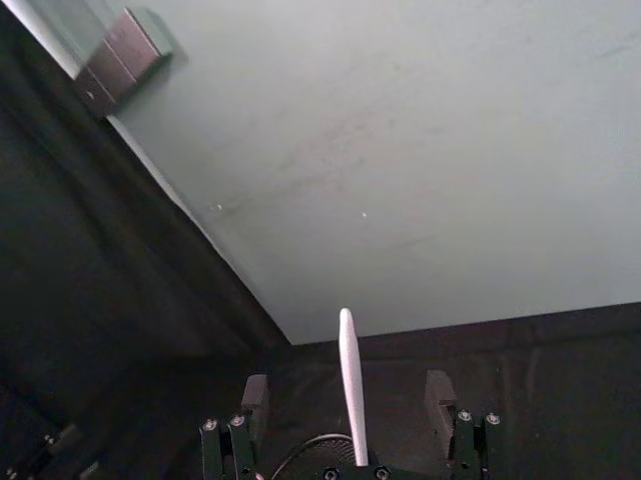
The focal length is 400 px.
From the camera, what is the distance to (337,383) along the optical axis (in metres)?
0.47

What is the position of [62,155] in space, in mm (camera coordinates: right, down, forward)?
(-554, -184, 842)

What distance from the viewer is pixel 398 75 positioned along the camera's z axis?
604 mm

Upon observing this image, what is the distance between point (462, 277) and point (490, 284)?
5.3 cm

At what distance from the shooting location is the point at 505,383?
0.35 meters

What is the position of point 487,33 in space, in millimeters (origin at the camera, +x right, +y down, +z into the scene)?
(227, -281, 529)

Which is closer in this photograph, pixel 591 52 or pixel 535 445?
pixel 535 445

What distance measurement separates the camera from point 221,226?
0.96 metres

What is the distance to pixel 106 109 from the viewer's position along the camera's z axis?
0.83m

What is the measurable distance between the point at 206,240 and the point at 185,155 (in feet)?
0.70

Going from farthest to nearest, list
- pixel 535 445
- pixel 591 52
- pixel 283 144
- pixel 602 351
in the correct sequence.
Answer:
pixel 283 144, pixel 591 52, pixel 602 351, pixel 535 445

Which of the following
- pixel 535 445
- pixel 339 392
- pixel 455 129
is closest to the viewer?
pixel 535 445

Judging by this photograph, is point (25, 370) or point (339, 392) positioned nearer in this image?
point (339, 392)

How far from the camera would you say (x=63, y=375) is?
2.725 feet

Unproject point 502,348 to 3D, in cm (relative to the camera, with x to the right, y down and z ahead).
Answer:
(17.5, 10.4, 37.6)

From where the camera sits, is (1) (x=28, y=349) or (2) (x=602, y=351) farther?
(1) (x=28, y=349)

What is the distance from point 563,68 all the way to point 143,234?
0.87 metres

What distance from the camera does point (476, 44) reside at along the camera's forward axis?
54.1 cm

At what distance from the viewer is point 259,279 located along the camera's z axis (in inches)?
39.88

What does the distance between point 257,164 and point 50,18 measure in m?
0.51

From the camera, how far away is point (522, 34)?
0.52m

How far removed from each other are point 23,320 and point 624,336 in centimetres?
97.3

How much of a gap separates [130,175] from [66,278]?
262 millimetres
